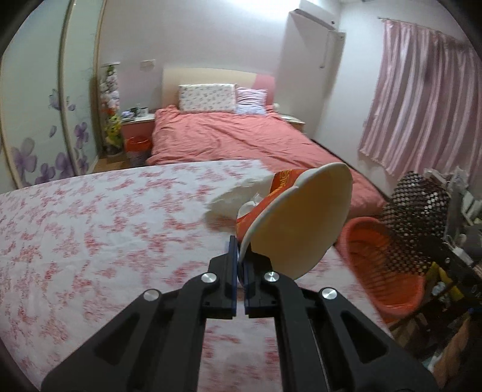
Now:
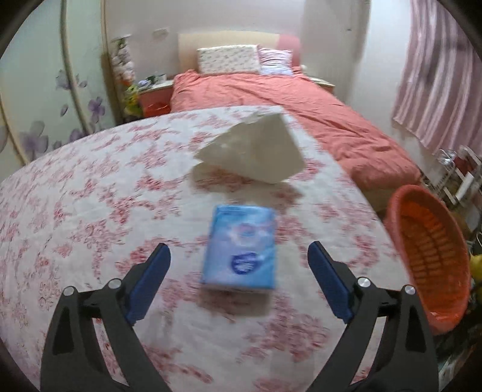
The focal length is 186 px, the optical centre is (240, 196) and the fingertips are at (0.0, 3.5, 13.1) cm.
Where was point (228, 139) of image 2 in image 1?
[231, 197]
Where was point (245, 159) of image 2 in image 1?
[243, 211]
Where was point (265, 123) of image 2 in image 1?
[257, 188]
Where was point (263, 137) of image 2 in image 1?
[256, 197]
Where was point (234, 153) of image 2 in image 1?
[235, 207]
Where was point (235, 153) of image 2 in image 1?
[236, 207]
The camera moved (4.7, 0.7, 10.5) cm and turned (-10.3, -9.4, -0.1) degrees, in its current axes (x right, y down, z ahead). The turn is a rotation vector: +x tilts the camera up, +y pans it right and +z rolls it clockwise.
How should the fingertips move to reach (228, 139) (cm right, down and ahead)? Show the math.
Match in image 1: (231, 197)
Lens distortion: small
Without the rotation = (231, 197) rotated by (10.3, 9.4, 0.1) degrees = (262, 163)
Disparity in x = 262 - 228 = 34 px
Pixels from centre = 262 - 240 = 22 px
Depth = (focal length × move right - pixels from centre × move ahead) / disparity = (186 × 4.7 - 22 × 10.5) / 34 = (874.2 - 231) / 34 = 643.2 / 34 = 18.9 cm
Right of the camera ≈ -1.2 cm
Down from the camera ≈ -6.1 cm
From the fingertips = (right, down, depth) - fingertips = (-1.2, -6.1, 18.9) - (0.0, 3.5, 13.1) = (-1.2, -9.6, 5.8) cm
Between the fingers? no
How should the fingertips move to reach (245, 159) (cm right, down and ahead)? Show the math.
Match in image 1: (243, 211)
Lens distortion: small
Without the rotation = (243, 211) rotated by (10.3, 9.4, 0.1) degrees = (274, 177)
Disparity in x = 274 - 245 = 29 px
Pixels from centre = 274 - 240 = 34 px
Depth = (focal length × move right - pixels from centre × move ahead) / disparity = (186 × 4.7 - 34 × 10.5) / 29 = (874.2 - 357) / 29 = 517.2 / 29 = 17.8 cm
Right of the camera = (x - centre x) × depth / focal length = (245 - 240) × 17.8 / 186 = 0.5 cm
Down from the camera = (y - centre y) × depth / focal length = (159 - 196) × 17.8 / 186 = -3.5 cm
From the fingertips = (right, down, depth) - fingertips = (0.5, -3.5, 17.8) - (0.0, 3.5, 13.1) = (0.5, -7.0, 4.7) cm
Between the fingers? no
